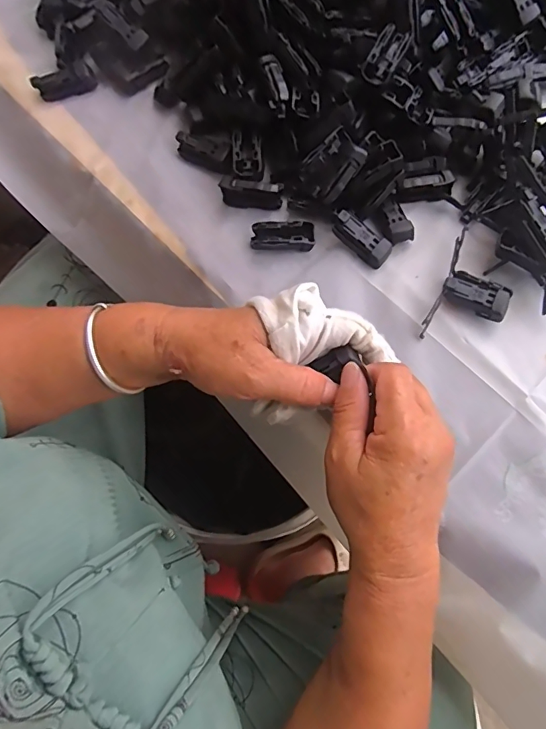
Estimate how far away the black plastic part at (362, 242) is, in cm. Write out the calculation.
Edges: (334, 217), (387, 258)
True size ≈ 5.1 cm
Size in pixels = √((387 − 334)² + (258 − 217)²) = 67 px
Focal length ≈ 460 px
Depth = focal length × true size / size in pixels = 460 × 5.1 / 67 = 35.0 cm
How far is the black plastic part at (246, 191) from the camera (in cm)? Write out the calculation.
Edges: (221, 190), (282, 199)
True size ≈ 4.9 cm
Size in pixels = √((282 − 221)² + (199 − 190)²) = 62 px
Depth = focal length × true size / size in pixels = 460 × 4.9 / 62 = 36.4 cm
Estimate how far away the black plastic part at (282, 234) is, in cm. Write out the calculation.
Edges: (251, 237), (314, 237)
True size ≈ 4.9 cm
Size in pixels = 314 − 251 = 63 px
Depth = focal length × true size / size in pixels = 460 × 4.9 / 63 = 35.8 cm
